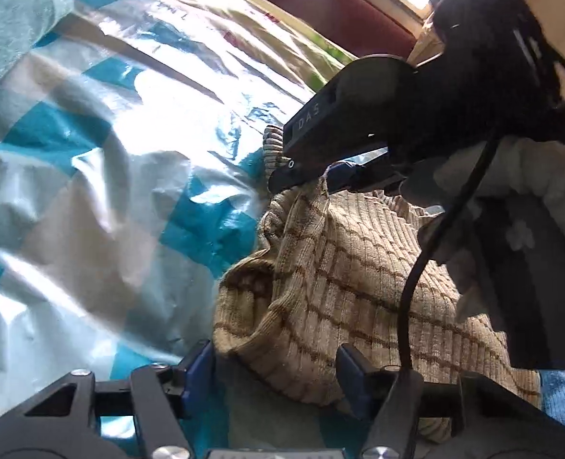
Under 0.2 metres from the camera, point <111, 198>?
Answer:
yes
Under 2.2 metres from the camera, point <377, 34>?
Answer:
yes
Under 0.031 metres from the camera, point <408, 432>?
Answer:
no
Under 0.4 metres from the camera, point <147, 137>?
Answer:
yes
